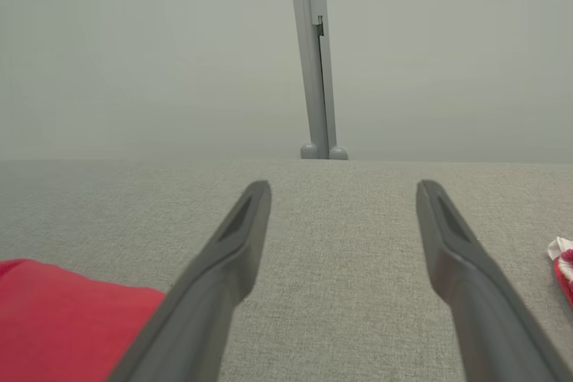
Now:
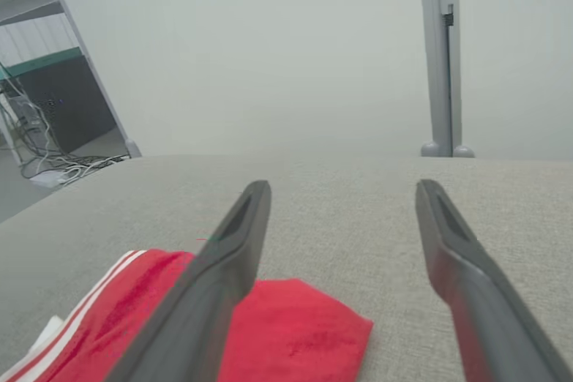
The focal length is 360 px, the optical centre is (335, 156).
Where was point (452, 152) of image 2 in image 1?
[329, 153]
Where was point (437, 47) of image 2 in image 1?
[310, 54]
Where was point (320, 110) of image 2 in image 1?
[199, 111]
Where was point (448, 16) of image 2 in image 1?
[318, 26]
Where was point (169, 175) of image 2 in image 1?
[12, 184]
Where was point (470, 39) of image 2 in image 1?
[339, 50]
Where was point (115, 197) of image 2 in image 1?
out of view
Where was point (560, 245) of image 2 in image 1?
[382, 233]
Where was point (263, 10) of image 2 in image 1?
[133, 5]
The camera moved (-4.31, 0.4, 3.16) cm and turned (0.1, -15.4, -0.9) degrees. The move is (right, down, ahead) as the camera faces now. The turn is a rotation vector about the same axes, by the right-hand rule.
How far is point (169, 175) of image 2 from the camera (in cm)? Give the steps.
In image 1: (12, 184)
Lens distortion: too large to triangulate
Depth by eye ≈ 52.4 cm
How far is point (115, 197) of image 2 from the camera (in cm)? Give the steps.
In image 1: out of view, so can't triangulate
Depth by eye ≈ 48.9 cm
